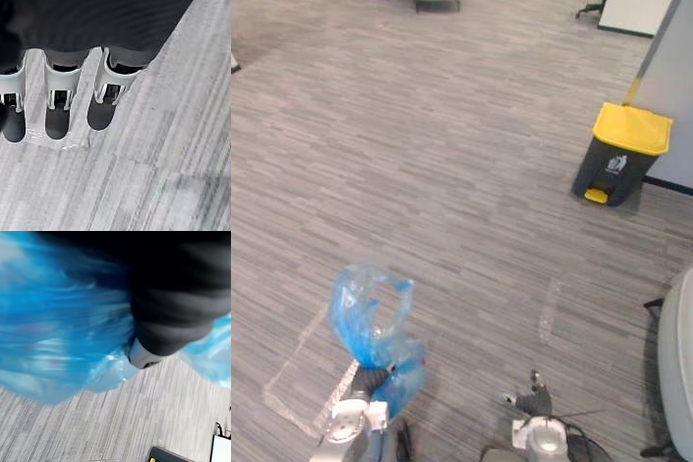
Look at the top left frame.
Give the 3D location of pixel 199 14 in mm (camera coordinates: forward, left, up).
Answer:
(688, -159, 200)

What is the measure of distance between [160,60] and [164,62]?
10 millimetres

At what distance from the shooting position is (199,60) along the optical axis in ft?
2.15

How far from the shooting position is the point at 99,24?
2.94 inches

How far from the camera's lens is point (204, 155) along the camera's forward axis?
0.59m

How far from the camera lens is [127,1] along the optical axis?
0.227 ft

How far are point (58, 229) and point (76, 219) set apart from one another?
0.171 ft

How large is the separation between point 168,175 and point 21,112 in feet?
1.64

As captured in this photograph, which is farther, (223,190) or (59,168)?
(59,168)

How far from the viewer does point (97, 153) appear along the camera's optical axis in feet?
2.20

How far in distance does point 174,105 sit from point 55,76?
525 mm

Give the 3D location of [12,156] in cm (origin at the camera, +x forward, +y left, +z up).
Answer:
(76.7, 27.7, -11.1)

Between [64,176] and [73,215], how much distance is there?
0.09 m

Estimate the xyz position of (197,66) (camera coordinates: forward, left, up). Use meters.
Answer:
(0.653, -0.152, 0.092)

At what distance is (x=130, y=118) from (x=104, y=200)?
186 mm

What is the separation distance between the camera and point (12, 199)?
2.376 ft

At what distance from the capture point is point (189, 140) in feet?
2.01

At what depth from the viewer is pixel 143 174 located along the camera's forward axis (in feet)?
2.04

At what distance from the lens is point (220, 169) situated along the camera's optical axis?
22.72 inches
